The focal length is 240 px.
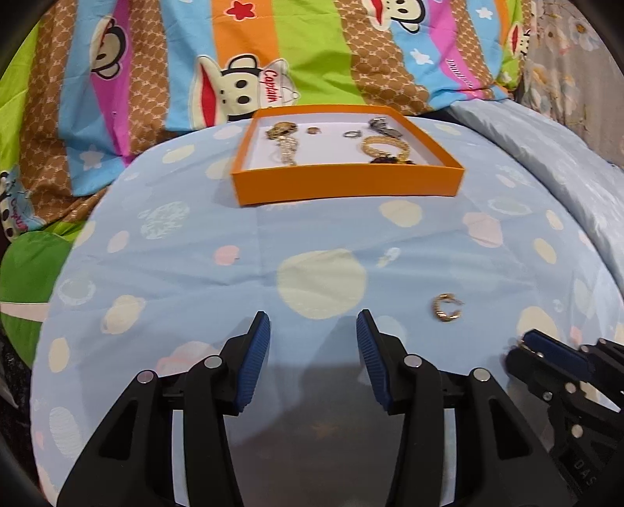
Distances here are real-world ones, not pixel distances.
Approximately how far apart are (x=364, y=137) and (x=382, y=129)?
0.036 m

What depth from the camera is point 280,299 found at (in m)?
0.138

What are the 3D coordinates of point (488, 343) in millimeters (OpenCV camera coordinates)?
(107, 54, 109)

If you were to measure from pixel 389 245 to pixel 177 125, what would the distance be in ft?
1.470

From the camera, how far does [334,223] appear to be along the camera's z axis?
0.176 metres

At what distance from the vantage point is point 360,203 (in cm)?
19.0

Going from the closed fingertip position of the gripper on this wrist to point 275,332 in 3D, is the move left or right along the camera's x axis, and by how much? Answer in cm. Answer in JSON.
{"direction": "left", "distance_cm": 2.0}

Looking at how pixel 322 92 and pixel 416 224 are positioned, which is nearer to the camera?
pixel 416 224

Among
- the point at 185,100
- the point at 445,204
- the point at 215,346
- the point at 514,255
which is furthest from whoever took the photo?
the point at 185,100

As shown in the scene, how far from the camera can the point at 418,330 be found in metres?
0.121

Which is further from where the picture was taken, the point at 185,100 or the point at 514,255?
the point at 185,100

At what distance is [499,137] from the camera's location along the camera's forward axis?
299 millimetres

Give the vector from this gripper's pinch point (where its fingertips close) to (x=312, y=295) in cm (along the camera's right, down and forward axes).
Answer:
(0.0, -1.0, 0.9)

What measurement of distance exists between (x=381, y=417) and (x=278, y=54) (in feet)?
1.833

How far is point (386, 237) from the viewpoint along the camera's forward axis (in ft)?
0.545

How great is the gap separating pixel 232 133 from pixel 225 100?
12.5cm

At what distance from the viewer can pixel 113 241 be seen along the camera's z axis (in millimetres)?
177

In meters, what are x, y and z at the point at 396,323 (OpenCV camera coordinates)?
(0.047, 0.039, 0.125)

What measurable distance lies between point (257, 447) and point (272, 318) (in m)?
0.072

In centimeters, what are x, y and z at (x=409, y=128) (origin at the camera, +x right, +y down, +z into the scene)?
(13.0, -16.7, 27.0)

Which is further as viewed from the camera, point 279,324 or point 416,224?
point 416,224

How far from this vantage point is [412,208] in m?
0.186

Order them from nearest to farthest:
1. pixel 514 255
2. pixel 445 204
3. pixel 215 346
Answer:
pixel 215 346 → pixel 514 255 → pixel 445 204

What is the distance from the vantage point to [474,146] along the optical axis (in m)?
0.296

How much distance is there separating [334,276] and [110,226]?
9.62 inches

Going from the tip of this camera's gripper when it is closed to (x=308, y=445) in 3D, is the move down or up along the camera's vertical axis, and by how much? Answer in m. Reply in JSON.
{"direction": "down", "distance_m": 0.054}

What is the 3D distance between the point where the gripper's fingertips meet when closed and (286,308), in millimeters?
15
